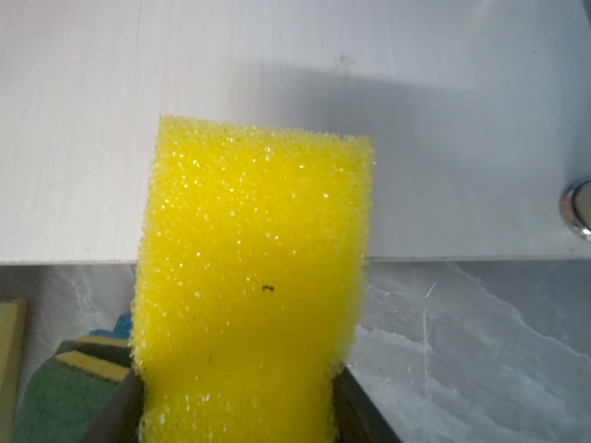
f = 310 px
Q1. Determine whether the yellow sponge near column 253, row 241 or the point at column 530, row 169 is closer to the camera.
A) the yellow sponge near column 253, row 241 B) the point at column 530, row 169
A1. A)

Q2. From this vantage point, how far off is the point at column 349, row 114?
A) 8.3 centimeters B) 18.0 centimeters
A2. B)

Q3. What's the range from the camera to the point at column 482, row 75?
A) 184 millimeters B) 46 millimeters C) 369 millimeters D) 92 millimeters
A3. A)

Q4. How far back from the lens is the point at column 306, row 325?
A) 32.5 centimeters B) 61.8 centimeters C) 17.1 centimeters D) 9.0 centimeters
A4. D)

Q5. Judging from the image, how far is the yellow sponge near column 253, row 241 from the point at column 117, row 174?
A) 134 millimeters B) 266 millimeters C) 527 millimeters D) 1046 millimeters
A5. A)

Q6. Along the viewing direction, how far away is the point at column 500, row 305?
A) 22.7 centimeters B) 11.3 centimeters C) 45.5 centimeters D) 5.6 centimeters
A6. A)

